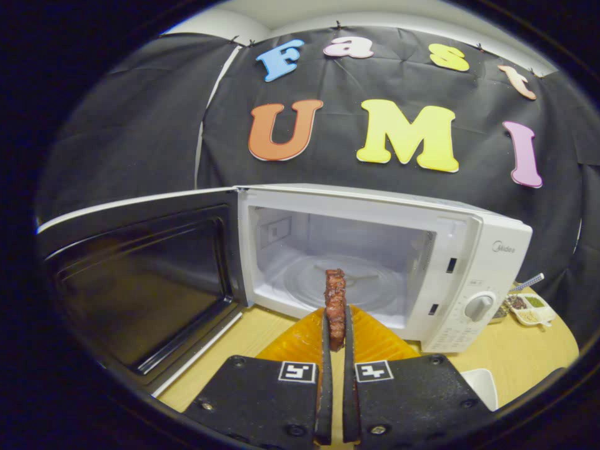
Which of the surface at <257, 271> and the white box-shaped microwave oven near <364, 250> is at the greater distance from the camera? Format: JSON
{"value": "white box-shaped microwave oven near <364, 250>"}
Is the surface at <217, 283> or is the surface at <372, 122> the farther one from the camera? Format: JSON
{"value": "surface at <372, 122>"}
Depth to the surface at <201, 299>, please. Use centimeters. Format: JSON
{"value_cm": 26.2}
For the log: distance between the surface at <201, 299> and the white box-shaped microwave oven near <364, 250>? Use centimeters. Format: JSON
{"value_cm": 41.9}
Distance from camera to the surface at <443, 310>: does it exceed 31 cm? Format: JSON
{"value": false}
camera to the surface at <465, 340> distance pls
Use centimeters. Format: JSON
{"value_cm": 16.1}
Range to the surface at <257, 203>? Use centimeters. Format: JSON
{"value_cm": 29.8}
